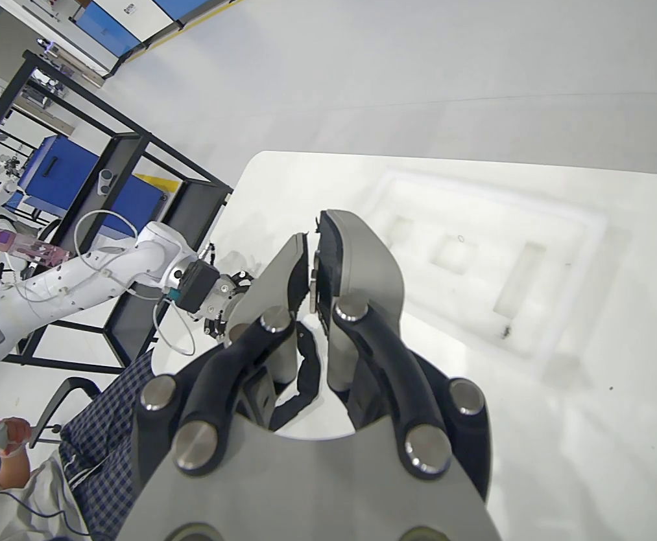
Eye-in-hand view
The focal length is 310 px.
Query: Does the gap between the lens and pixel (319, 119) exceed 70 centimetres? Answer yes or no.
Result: Yes
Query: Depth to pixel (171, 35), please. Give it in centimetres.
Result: Approximately 354.7 centimetres
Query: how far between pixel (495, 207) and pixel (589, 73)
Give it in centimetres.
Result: Approximately 105.9 centimetres
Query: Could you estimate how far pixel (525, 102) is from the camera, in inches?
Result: Approximately 41.2 inches
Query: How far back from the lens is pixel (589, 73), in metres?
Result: Approximately 0.955 metres
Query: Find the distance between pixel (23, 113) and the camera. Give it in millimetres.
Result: Approximately 3357 millimetres
